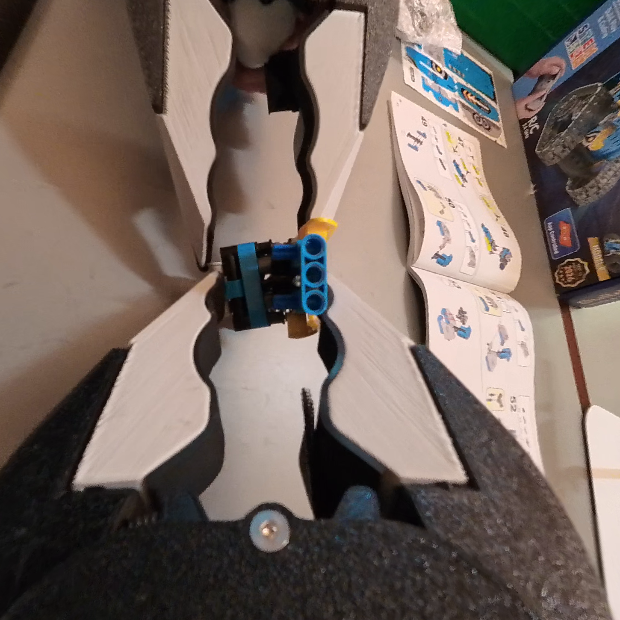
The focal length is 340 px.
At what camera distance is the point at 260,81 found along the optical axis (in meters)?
0.189

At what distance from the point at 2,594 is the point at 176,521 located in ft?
0.080

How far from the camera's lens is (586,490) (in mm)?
331

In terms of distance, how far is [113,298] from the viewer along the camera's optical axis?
156 mm

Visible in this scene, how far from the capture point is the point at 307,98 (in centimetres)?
14.1

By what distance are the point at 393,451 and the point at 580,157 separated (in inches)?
18.84

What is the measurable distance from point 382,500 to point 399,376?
0.029 metres

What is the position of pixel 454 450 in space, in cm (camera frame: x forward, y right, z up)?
(7.0, 2.7, -2.7)

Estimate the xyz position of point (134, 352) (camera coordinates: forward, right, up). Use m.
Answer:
(0.087, -0.047, -0.011)

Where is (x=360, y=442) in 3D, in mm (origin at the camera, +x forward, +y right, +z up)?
(70, 9, -26)

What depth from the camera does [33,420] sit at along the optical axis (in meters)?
0.127

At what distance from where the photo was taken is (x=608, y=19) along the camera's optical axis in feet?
1.351

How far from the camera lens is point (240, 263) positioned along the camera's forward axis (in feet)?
0.498

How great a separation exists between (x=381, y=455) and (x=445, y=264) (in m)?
0.250

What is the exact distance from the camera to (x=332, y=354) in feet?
0.344

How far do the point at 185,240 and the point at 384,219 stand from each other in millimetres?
165

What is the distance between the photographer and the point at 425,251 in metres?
0.277
